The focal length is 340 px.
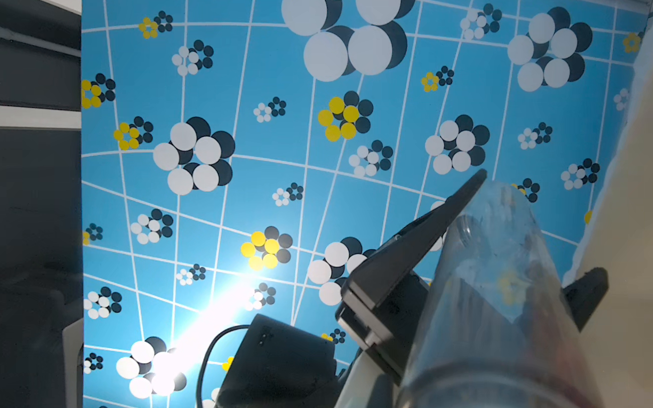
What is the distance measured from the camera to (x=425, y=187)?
2.002 feet

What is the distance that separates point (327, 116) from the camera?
2.041ft

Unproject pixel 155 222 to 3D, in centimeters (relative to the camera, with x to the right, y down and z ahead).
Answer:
(-32.7, 3.4, 74.3)

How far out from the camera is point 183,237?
73.8 centimetres

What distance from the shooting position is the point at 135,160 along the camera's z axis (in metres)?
0.721

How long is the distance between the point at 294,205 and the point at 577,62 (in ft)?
1.864

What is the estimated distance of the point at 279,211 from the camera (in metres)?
0.682

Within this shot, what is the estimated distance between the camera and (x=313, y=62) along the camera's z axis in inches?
23.95

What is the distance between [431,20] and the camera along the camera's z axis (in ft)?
1.807

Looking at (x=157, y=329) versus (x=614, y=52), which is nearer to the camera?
(x=614, y=52)

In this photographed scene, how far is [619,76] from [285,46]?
59.1 cm

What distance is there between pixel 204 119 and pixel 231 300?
13.56 inches

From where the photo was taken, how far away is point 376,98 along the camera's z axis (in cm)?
59.7

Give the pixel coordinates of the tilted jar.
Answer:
[489,324]

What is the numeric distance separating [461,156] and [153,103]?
0.579 meters

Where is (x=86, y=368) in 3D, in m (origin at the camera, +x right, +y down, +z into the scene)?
(-0.512, 0.337, 0.856)

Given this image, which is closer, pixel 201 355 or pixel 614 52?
pixel 614 52

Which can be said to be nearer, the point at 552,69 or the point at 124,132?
the point at 552,69
